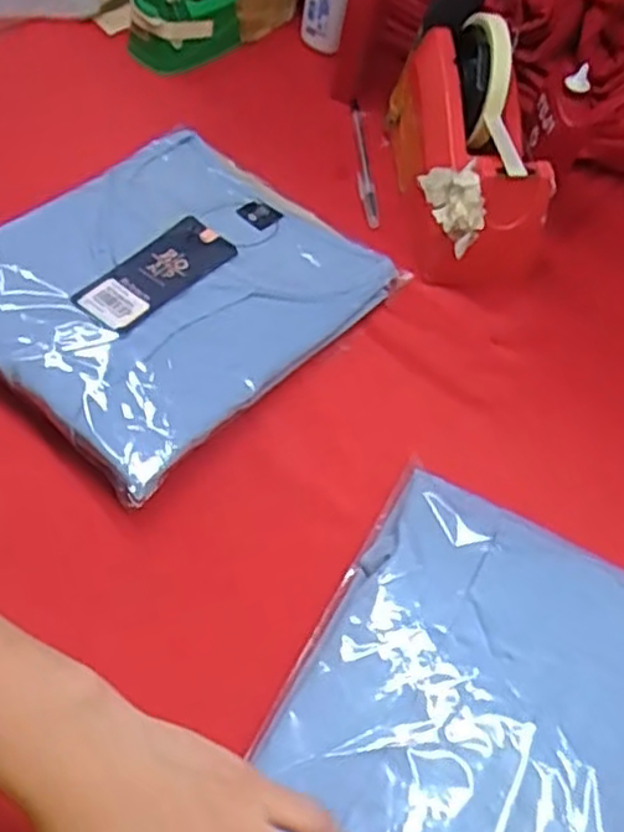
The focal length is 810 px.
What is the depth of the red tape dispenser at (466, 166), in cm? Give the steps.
Edges: (440, 27), (497, 282)
Physical span parallel to the image plane ≈ 19.0 cm
Apparent span = √((497 − 440)² + (282 − 27)²) = 261 px
Distance from the camera = focal length × physical span / apparent span = 810 × 19.0 / 261 = 59.0 cm
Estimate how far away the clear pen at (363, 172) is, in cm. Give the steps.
Edges: (354, 100), (372, 230)
Physical span parallel to the image plane ≈ 10.4 cm
Apparent span = √((372 − 354)² + (230 − 100)²) = 131 px
Distance from the camera = focal length × physical span / apparent span = 810 × 10.4 / 131 = 64.3 cm
